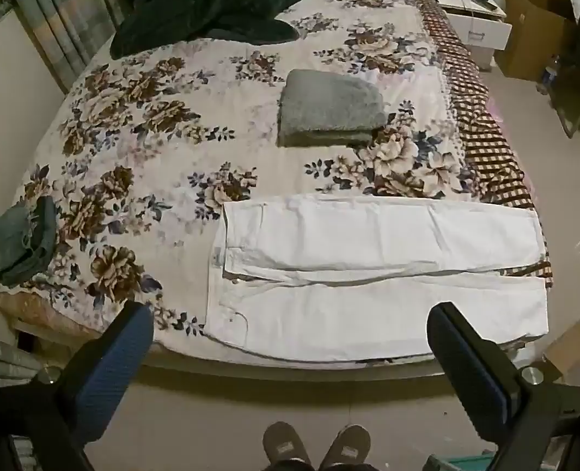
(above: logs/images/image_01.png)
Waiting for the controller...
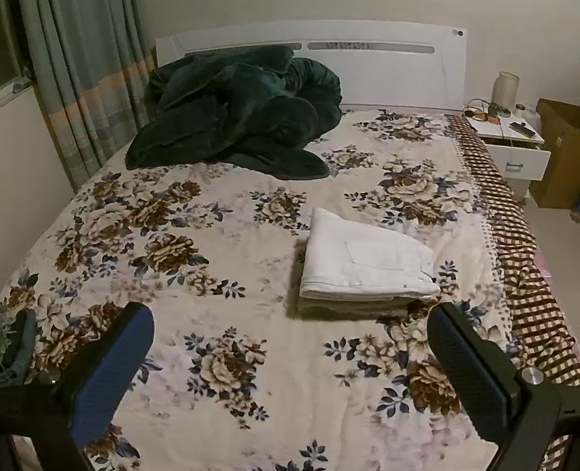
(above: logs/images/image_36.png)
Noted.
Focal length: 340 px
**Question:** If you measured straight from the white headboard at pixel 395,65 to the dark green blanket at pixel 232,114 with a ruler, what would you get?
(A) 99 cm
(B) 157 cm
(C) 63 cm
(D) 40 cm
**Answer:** (A)

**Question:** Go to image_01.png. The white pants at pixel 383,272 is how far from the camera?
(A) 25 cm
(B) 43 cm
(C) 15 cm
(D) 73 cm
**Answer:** (D)

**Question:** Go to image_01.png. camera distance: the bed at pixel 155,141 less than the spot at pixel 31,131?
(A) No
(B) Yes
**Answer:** (B)

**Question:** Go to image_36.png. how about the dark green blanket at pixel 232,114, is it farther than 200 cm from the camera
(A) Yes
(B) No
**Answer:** (B)

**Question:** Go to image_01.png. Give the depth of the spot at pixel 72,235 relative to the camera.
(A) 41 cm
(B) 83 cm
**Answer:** (B)

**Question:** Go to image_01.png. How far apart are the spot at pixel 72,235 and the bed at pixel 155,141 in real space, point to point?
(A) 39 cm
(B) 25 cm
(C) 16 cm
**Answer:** (A)

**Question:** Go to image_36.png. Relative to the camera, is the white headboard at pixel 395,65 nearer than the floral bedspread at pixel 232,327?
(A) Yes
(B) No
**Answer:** (B)

